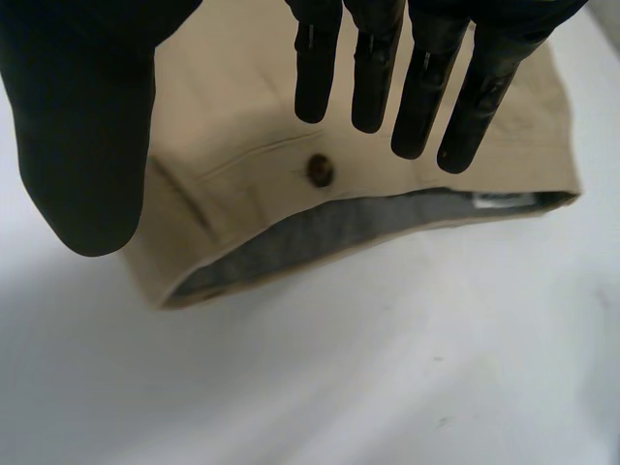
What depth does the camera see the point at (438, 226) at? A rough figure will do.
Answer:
Around 26 cm.
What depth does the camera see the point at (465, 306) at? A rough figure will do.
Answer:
Around 25 cm.
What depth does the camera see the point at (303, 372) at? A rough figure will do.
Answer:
Around 19 cm.
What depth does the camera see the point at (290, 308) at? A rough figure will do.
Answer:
Around 20 cm.
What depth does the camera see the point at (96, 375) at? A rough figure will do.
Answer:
Around 15 cm.
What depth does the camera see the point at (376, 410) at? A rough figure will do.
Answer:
Around 20 cm.
